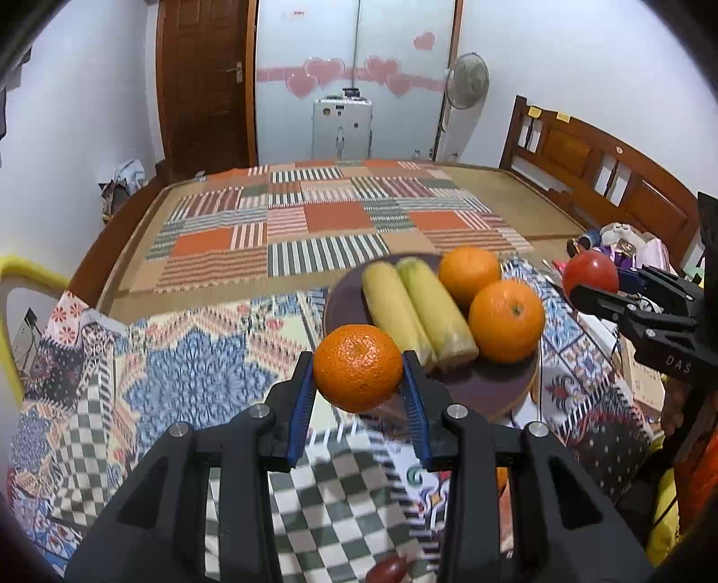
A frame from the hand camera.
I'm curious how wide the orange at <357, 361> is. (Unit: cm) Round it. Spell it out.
four centimetres
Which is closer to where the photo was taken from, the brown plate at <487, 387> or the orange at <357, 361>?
the orange
